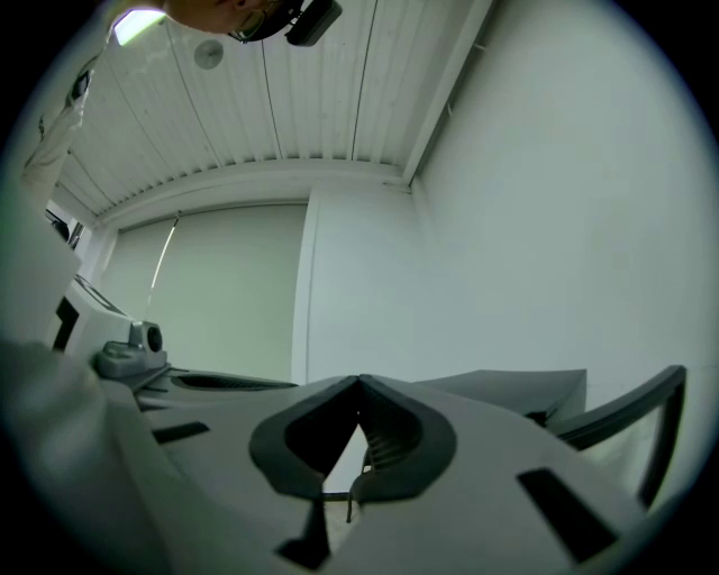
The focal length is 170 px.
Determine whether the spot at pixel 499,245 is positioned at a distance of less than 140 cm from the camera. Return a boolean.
True
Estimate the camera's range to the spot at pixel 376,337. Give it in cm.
Approximately 111.8 cm.
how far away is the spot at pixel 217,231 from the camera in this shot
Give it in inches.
About 55.9 in.
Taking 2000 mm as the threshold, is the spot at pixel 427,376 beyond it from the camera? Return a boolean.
False
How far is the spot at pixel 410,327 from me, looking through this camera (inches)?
Looks like 46.0 in.
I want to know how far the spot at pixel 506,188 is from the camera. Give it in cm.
The spot at pixel 506,188 sits about 63.9 cm away.
